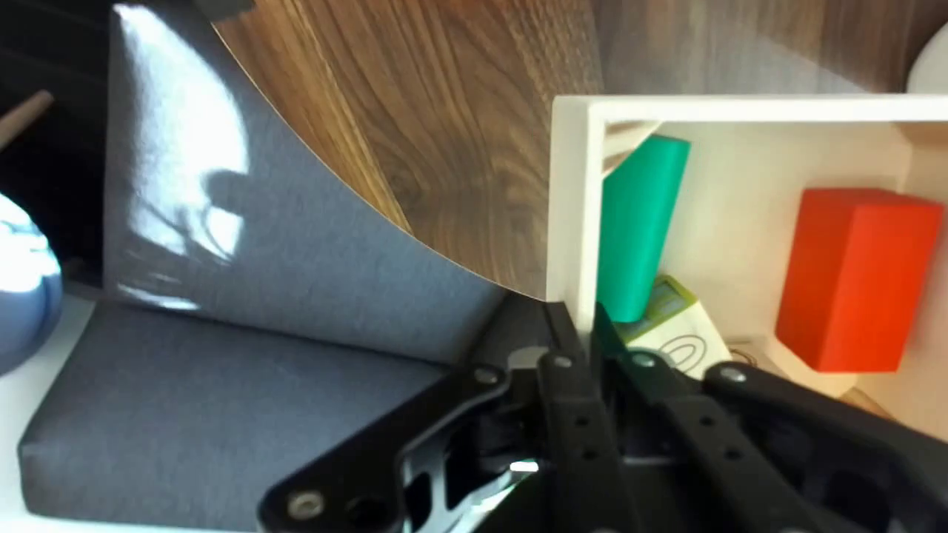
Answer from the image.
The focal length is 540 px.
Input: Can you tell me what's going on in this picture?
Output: A dark gripper reaches in over the edge of a wooden table, where a pale open box holds a few colorful objects, with grey upholstered seating beside it.
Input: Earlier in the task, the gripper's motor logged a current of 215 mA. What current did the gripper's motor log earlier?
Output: It logged 215 mA.
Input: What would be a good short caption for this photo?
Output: A gripper's view of a box of colorful shapes at the table's edge.
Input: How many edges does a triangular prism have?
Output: A triangular prism has nine edges.
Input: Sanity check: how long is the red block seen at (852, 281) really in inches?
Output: 2.7in
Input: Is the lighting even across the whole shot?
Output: No, there are bright glaring patches on the left, while other areas are quite dark.
